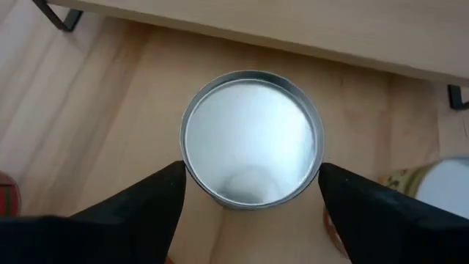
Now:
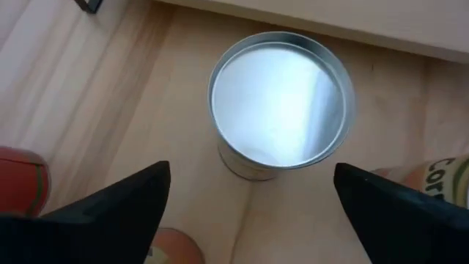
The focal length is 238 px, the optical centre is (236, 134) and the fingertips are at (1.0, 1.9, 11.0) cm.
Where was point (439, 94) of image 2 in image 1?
[402, 108]
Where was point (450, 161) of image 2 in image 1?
[404, 173]
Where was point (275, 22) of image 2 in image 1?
[247, 42]
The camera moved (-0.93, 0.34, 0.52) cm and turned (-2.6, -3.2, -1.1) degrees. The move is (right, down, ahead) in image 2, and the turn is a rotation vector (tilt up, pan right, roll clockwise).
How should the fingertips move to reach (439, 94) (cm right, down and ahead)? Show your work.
In image 1: (402, 108)
Lens distortion: small
Corrected for the turn = (402, 108) rotated by (2.6, 3.2, 1.1) degrees = (424, 99)
Parallax in x = 424 - 439 = -15 px
Pixels from centre = 424 - 236 = 188 px
Depth = (focal length × move right - pixels from centre × move ahead) / parallax = (238 × (-0.93) - 188 × 0.52) / (-15) = (-221.34 - 97.76) / (-15) = -319.1 / (-15) = 21.3 cm
Right of the camera ≈ 18.4 cm
Down from the camera ≈ -3.6 cm
Offset = (right, down, depth) - fingertips = (18.4, -3.6, 21.3) - (1.0, 1.9, 11.0) = (17.4, -5.5, 10.3) cm
Is that point where the fingertips would close? no
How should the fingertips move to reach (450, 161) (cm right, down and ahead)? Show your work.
In image 1: (404, 173)
Lens distortion: small
Corrected for the turn = (404, 173) rotated by (2.6, 3.2, 1.1) degrees = (423, 167)
Parallax in x = 423 - 450 = -27 px
Pixels from centre = 423 - 236 = 187 px
Depth = (focal length × move right - pixels from centre × move ahead) / parallax = (238 × (-0.93) - 187 × 0.52) / (-27) = (-221.34 - 97.24) / (-27) = -318.58 / (-27) = 11.8 cm
Right of the camera ≈ 10.8 cm
Down from the camera ≈ 1.4 cm
Offset = (right, down, depth) - fingertips = (10.8, 1.4, 11.8) - (1.0, 1.9, 11.0) = (9.8, -0.5, 0.8) cm
Is that point where the fingertips would close? no
